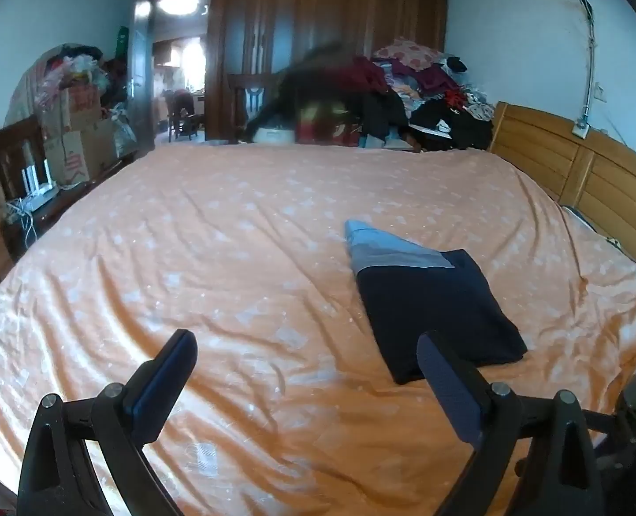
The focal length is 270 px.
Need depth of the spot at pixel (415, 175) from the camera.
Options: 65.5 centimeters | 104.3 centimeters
104.3 centimeters
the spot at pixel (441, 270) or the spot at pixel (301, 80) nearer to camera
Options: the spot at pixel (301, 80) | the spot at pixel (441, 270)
the spot at pixel (441, 270)
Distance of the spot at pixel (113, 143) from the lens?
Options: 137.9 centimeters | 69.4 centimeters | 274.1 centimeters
137.9 centimeters
